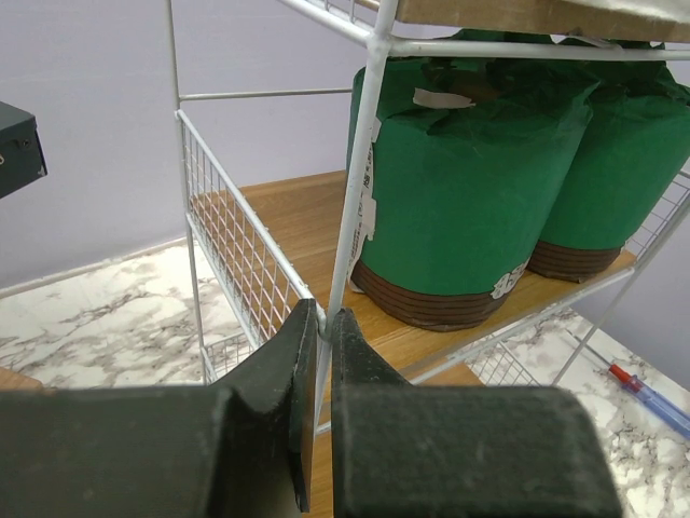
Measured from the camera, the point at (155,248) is 61.7 cm away.
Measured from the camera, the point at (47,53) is 43.4 cm away.
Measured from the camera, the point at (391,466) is 3.0 cm away.
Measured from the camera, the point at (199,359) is 48.7 cm away.
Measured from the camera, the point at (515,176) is 18.4 cm away.
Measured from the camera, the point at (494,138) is 17.3 cm away.
